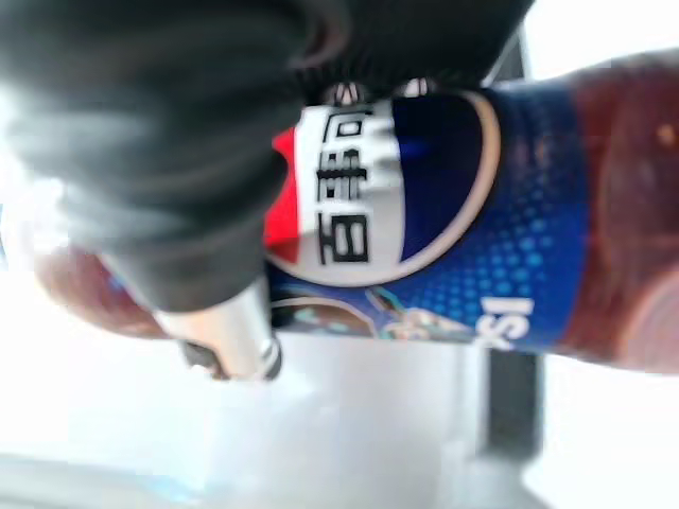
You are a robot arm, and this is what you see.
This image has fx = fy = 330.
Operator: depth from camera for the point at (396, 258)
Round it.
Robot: It's roughly 8 centimetres from the lens.
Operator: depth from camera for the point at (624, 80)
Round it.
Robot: It's roughly 6 centimetres from the lens.
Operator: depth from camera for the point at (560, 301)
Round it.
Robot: It's roughly 7 centimetres from the lens.
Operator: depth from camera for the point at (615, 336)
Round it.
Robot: It's roughly 7 centimetres from the lens.
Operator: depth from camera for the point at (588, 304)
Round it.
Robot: It's roughly 7 centimetres from the lens.
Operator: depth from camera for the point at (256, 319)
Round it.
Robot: It's roughly 8 centimetres from the lens.
